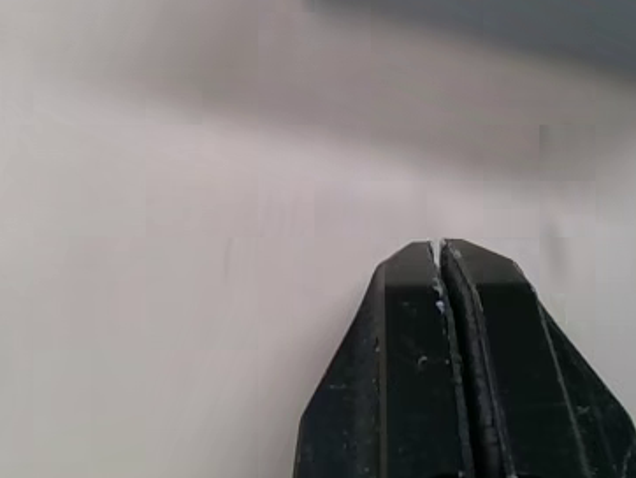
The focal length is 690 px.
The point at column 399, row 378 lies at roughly 66 millimeters from the camera.
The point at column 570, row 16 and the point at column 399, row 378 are 74 millimeters apart.
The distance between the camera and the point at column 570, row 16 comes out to 109 millimeters.
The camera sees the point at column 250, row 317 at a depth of 98 millimeters.
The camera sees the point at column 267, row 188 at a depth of 106 millimeters.
